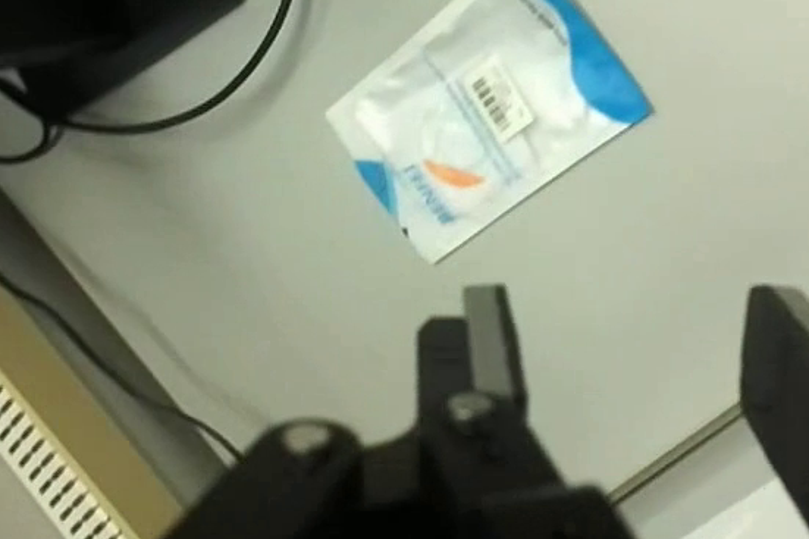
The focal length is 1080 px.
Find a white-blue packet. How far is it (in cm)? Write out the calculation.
Position in the image: (502, 96)
Endpoints: (421, 31), (543, 186)
Apparent size = sqrt((543 - 421)^2 + (186 - 31)^2) = 197 px
Actual size: about 13.5 cm
Distance = focal length * actual size / apparent size = 1080 * 13.5 / 197 = 74.0 cm
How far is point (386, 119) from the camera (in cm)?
77.0
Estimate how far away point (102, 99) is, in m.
0.904
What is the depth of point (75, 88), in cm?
91.0
